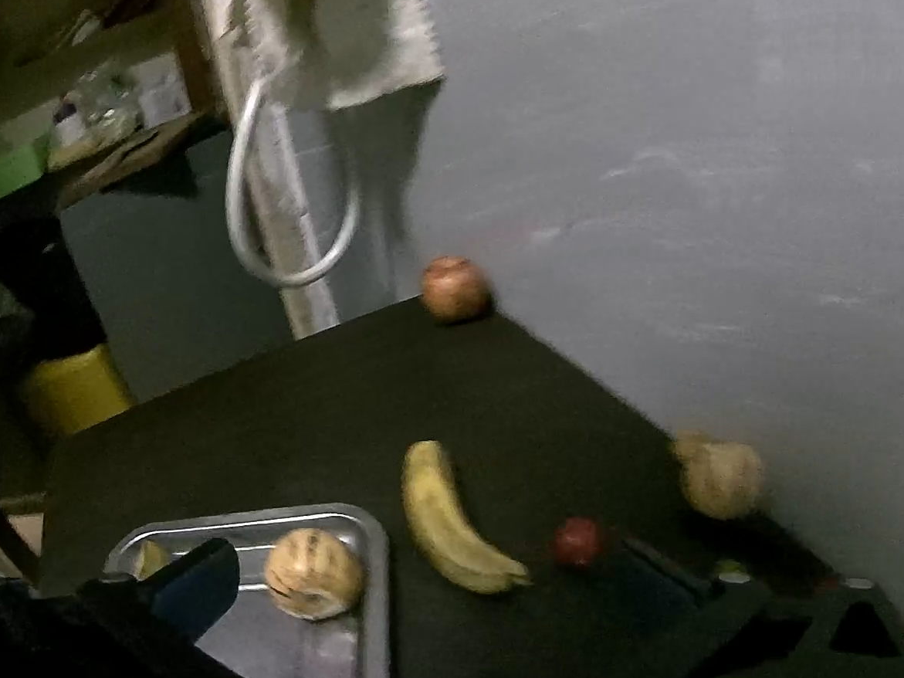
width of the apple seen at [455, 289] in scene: 2.6 inches
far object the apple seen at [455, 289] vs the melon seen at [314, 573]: the apple
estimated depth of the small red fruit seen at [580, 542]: 12.2 inches
